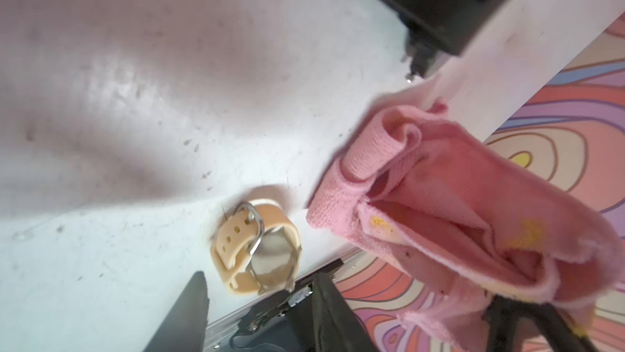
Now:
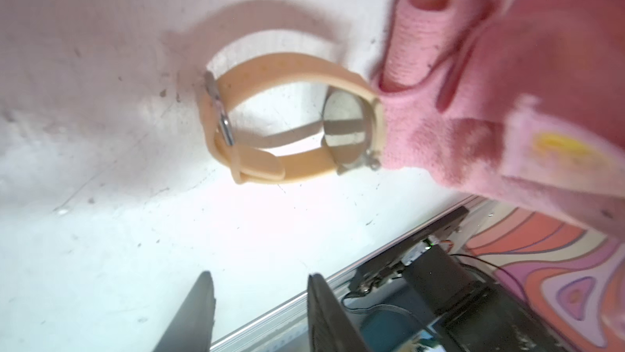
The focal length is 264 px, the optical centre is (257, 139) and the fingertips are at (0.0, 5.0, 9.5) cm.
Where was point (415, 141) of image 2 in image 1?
[346, 215]
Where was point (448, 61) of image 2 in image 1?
[383, 165]
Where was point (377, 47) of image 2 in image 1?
[342, 140]
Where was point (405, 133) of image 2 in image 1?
[347, 210]
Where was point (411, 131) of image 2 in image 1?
[349, 209]
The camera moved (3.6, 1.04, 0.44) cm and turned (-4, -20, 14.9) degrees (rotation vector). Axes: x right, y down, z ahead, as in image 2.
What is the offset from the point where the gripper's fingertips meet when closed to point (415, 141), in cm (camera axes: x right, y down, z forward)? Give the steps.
Same point in image 1: (346, 215)
Lens distortion: small
Without the rotation = (346, 215) rotated by (4, 20, -14.9) degrees = (484, 166)
Shift in x = 484 - 415 = 69 px
Pixels from centre = 484 - 257 = 227 px
Depth = (focal length × move right - pixels from centre × move ahead) / shift = (264 × 3.6 - 227 × 0.44) / 69 = (950.4 - 99.88) / 69 = 850.52 / 69 = 12.3 cm
Right of the camera = (x - centre x) × depth / focal length = (415 - 257) × 12.3 / 264 = 7.4 cm
Down from the camera = (y - centre y) × depth / focal length = (141 - 139) × 12.3 / 264 = 0.1 cm
From the fingertips = (right, down, depth) - fingertips = (7.4, 0.1, 12.3) - (0.0, 5.0, 9.5) = (7.4, -4.9, 2.8) cm
If I closed now, would that point be between the fingertips? no
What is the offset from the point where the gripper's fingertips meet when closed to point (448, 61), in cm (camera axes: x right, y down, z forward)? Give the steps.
Same point in image 1: (383, 165)
Lens distortion: small
Without the rotation = (383, 165) rotated by (4, 20, -14.9) degrees = (526, 94)
Shift in x = 526 - 448 = 78 px
Pixels from centre = 526 - 257 = 269 px
Depth = (focal length × move right - pixels from centre × move ahead) / shift = (264 × 3.6 - 269 × 0.44) / 78 = (950.4 - 118.36) / 78 = 832.04 / 78 = 10.7 cm
Right of the camera ≈ 7.8 cm
Down from the camera ≈ -2.9 cm
From the fingertips = (right, down, depth) - fingertips = (7.8, -2.9, 10.7) - (0.0, 5.0, 9.5) = (7.8, -7.9, 1.2) cm
If I closed now, would that point be between the fingertips? no
